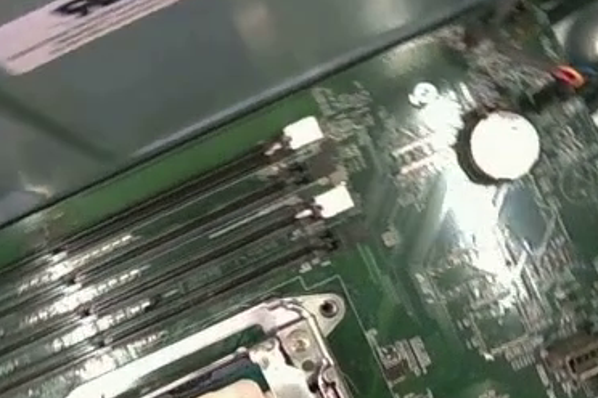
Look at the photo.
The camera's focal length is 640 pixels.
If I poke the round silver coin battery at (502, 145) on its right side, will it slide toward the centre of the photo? yes
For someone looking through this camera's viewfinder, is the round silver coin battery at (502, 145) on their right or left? right
